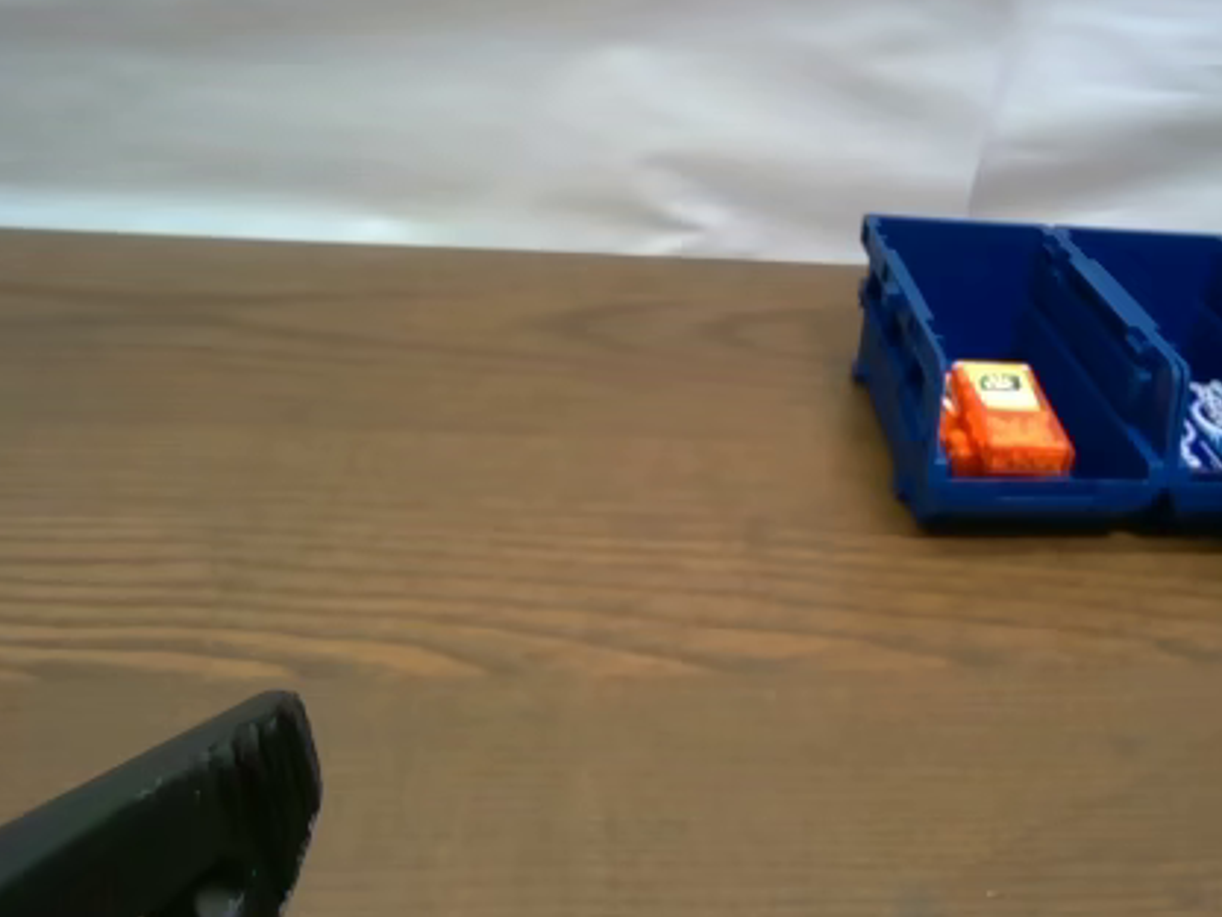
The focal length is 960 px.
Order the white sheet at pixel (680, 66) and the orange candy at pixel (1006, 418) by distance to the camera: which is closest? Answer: The orange candy.
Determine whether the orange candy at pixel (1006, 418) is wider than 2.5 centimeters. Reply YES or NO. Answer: YES.
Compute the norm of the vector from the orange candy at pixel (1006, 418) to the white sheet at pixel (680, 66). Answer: 30 centimeters.
